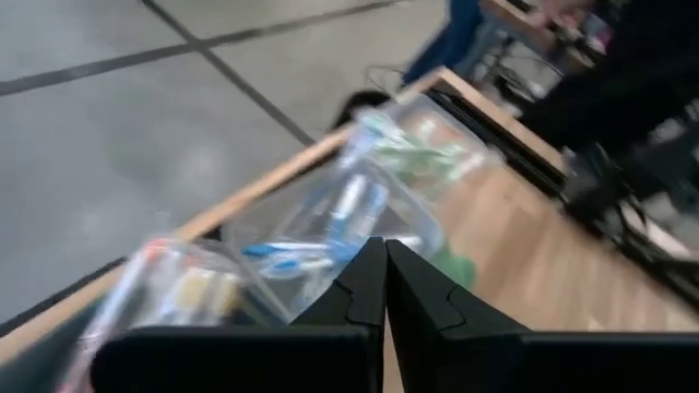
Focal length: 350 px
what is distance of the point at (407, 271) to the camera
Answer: Looks like 8.2 centimetres.
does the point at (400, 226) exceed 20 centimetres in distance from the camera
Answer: yep
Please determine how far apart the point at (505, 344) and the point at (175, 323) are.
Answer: Best guess: 22.9 centimetres.
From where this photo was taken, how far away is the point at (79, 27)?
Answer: That's 169.1 centimetres.
